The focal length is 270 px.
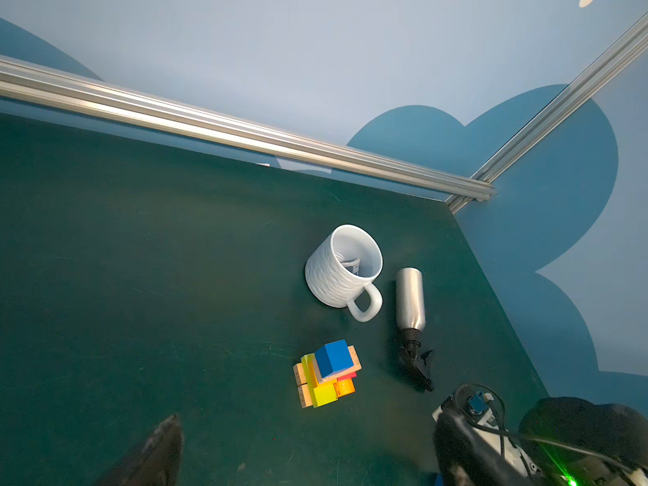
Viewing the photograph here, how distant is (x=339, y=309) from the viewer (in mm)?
438

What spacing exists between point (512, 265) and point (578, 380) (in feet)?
0.795

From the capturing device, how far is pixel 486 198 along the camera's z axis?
735mm

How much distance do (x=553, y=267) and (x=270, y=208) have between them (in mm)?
603

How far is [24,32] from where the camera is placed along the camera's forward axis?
0.330m

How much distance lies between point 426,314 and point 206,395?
1.321 feet

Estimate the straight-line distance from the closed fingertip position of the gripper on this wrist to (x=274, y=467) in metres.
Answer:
0.266

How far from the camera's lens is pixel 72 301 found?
28.2 cm

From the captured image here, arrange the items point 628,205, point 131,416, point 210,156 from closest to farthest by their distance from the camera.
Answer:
1. point 131,416
2. point 210,156
3. point 628,205

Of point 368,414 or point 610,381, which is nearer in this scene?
point 368,414

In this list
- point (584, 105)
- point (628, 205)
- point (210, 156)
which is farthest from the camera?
point (584, 105)

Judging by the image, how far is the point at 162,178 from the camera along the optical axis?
419 mm

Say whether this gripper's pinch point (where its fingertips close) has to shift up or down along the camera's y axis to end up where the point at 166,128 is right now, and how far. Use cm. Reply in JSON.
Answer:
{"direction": "up", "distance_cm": 20.8}

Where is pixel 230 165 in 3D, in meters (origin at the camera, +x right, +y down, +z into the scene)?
(-0.172, -0.128, 0.498)

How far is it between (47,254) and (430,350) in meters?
0.554

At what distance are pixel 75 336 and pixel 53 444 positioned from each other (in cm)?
9.3

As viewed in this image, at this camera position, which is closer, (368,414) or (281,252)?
(368,414)

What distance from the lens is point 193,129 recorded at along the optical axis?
402 millimetres

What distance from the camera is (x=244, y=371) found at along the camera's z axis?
32.2 centimetres

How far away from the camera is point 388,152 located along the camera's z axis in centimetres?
62.2

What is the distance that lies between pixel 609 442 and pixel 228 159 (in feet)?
1.822

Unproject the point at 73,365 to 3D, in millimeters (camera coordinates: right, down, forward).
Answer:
(-256, 115, 253)

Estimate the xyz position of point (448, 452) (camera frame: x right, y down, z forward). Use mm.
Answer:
(37, 59, 79)

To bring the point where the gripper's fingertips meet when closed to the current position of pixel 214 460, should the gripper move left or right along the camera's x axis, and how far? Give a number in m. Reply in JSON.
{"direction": "left", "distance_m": 0.109}

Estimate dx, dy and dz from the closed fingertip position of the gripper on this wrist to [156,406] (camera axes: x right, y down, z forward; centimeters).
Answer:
(-17.2, 10.2, 17.6)

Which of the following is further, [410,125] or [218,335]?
[410,125]

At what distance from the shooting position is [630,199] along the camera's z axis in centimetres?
53.3
